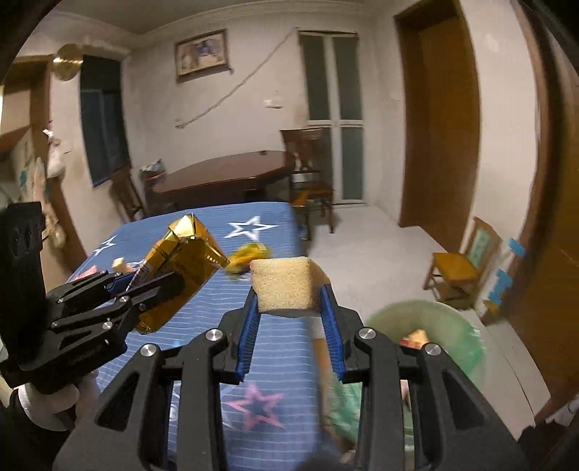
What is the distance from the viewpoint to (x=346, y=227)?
2.11 m

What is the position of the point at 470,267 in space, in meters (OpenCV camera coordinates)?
(1.043, 0.163, 0.983)

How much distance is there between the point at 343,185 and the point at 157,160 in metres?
2.21

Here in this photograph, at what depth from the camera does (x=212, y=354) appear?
0.222 ft

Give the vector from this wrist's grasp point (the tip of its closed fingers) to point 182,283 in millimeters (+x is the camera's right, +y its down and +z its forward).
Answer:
(-77, -6, 7)

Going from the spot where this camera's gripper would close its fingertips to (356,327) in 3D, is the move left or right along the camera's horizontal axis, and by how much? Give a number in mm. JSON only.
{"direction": "right", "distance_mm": 25}

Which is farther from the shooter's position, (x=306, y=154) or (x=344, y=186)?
(x=344, y=186)

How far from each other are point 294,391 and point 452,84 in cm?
195.8

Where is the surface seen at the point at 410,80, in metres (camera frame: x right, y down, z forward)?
(1.019, -1.367, 1.337)

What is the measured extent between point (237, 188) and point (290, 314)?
1.15m

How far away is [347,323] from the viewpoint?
0.283ft

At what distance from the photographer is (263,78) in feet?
5.90

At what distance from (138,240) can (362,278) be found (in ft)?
4.39

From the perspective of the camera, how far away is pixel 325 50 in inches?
66.97

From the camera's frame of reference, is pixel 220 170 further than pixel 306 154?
No

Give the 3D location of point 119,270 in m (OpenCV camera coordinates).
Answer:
(-0.457, 0.080, 0.451)

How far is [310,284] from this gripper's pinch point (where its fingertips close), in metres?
0.03

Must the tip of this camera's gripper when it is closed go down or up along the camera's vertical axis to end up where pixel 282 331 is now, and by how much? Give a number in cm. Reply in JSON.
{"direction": "down", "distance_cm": 10.7}

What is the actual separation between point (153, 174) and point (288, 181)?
145.1cm

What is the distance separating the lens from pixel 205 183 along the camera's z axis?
1.17 m

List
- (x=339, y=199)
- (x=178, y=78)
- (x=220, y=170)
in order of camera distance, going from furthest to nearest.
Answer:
1. (x=339, y=199)
2. (x=178, y=78)
3. (x=220, y=170)

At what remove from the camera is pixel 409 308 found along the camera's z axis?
348mm

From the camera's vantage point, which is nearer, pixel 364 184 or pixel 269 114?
pixel 269 114

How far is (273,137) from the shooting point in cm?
211.6

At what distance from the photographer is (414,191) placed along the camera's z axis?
6.061 feet

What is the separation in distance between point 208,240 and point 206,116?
2.37 meters

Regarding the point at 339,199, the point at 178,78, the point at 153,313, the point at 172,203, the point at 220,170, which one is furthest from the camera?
the point at 339,199
